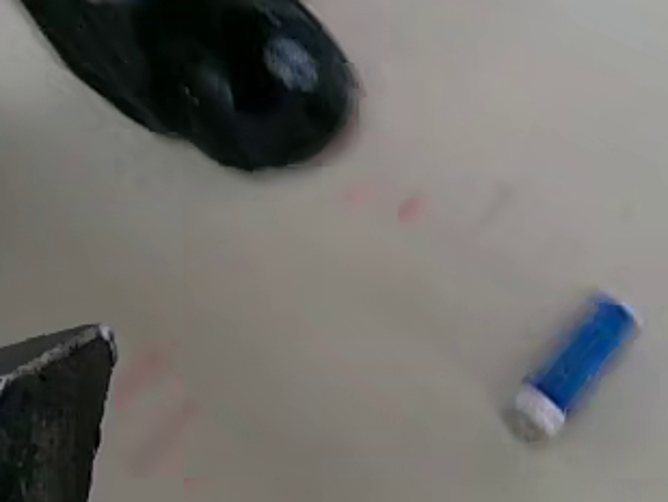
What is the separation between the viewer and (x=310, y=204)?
26.5cm

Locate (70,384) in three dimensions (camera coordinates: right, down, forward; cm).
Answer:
(-2.8, 1.4, 8.5)

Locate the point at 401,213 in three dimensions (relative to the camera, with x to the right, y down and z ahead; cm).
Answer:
(2.0, -1.1, 26.3)

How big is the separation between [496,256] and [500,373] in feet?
0.13

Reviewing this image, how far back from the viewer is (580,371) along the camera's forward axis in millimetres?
216

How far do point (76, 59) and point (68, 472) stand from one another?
21.8 centimetres

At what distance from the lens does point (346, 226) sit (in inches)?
10.24

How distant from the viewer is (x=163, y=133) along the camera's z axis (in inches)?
11.00

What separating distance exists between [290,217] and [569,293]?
8.7 centimetres

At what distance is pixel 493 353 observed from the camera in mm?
232

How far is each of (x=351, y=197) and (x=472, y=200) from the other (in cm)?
3.8

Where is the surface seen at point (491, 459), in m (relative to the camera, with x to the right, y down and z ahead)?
(0.040, 0.054, 0.212)

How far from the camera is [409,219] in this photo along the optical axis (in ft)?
0.86

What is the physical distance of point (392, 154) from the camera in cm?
27.9

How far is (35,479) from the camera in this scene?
73 mm

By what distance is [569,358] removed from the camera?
218mm

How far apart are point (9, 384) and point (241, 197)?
0.648 feet
